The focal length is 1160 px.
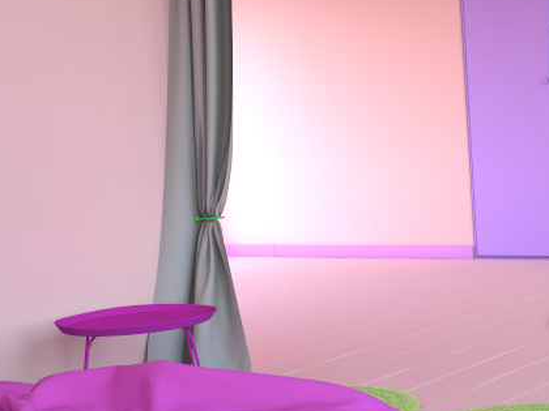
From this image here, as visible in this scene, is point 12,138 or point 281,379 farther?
point 12,138

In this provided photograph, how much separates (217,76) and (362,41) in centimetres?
525

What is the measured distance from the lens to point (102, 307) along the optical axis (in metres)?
4.94

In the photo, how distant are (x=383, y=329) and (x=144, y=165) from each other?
1948 mm

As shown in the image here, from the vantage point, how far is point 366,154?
10302mm

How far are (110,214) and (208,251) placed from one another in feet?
1.60

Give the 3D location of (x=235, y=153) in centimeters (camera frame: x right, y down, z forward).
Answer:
(-36, -50, 1134)

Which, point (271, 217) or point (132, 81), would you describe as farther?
point (271, 217)

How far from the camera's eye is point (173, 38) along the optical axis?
524 cm

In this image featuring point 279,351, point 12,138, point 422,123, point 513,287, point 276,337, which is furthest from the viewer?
point 422,123

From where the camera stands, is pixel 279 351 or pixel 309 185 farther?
pixel 309 185

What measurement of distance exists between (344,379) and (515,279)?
10.6 feet

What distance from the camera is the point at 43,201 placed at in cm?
473

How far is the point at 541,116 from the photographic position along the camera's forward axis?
9.09 metres

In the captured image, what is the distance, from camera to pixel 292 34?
10.8m

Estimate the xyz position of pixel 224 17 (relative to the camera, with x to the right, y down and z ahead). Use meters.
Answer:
(-0.22, -0.83, 5.21)

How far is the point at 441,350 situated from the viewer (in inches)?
223

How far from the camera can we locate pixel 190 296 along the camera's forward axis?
207 inches

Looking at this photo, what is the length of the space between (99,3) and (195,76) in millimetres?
510

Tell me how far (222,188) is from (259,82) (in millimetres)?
5920

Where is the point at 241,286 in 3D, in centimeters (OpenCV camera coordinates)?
(-25, 62, 894)

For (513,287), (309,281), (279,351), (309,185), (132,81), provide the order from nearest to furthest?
(132,81) → (279,351) → (513,287) → (309,281) → (309,185)

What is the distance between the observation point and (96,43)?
4945 mm
